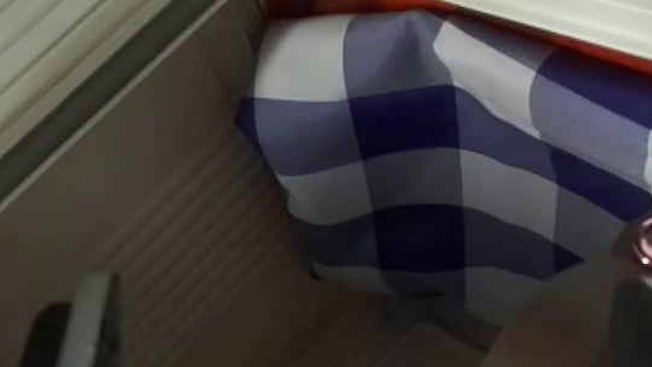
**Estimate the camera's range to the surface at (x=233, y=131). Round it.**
18 inches.

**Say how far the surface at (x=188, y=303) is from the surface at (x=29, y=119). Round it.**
6 inches.

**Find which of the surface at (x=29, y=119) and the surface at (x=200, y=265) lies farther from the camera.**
The surface at (x=200, y=265).

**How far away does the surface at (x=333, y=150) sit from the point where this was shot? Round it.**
17 inches.

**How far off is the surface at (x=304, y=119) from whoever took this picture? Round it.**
16 inches.

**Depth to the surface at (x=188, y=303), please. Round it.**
18 inches.

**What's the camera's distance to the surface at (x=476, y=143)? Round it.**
16 inches.

